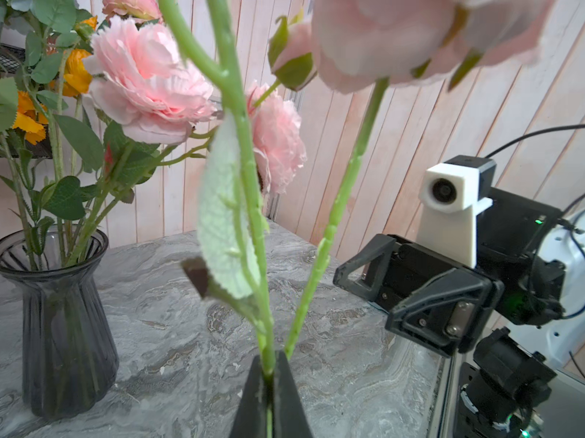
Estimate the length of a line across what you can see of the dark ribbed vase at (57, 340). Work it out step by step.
Actual size ≈ 20.8 cm
Opposite edges: (46, 239), (66, 417)
Apparent size = √((66 − 46)² + (417 − 239)²) = 179 px
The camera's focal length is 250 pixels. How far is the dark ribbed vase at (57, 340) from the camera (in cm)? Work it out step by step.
Distance from the camera = focal length × actual size / apparent size = 250 × 20.8 / 179 = 29.1 cm
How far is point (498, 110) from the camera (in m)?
0.587
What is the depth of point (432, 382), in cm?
46.2
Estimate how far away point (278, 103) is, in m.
0.156
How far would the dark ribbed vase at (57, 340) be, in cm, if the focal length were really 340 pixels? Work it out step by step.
Distance from the camera = focal length × actual size / apparent size = 340 × 20.8 / 179 = 39.5 cm
